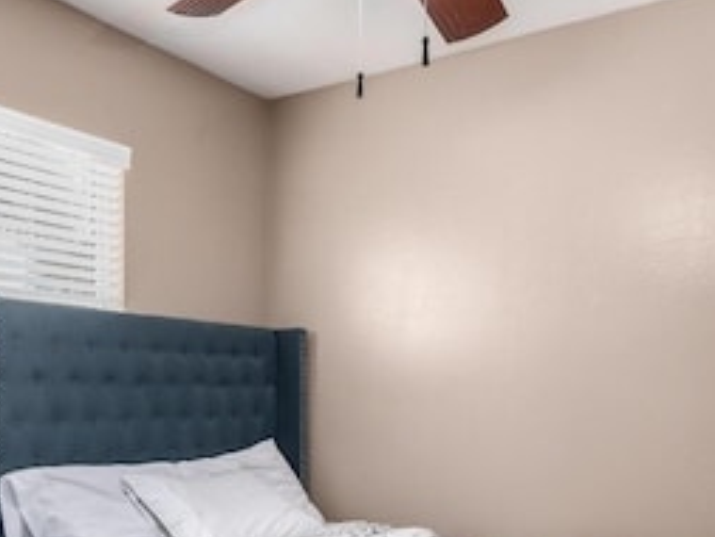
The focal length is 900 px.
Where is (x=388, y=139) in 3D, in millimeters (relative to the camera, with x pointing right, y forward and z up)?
(128, 4233, 569)

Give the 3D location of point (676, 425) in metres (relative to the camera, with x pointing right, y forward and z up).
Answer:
(1.16, 3.40, -0.59)

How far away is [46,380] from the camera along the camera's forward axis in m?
3.03

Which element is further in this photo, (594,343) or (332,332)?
(332,332)

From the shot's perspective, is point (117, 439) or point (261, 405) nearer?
point (117, 439)

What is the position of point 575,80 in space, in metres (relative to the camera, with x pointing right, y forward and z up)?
(0.85, 3.78, 0.73)

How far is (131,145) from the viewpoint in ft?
12.4

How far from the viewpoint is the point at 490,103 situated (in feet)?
13.0

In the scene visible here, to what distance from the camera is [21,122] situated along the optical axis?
3.27 meters

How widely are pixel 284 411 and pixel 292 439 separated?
0.14m

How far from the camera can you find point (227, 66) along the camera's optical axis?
4193 millimetres

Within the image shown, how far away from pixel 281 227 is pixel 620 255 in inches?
65.2

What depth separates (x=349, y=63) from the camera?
4195 millimetres

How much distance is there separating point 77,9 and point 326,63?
1131 mm

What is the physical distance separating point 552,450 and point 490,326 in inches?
22.6

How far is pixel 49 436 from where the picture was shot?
9.86 ft

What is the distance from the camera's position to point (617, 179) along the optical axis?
143 inches

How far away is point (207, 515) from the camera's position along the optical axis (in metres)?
3.09

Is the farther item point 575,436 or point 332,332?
point 332,332

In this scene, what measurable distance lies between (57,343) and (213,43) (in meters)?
1.54

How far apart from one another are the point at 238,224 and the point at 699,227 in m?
2.02
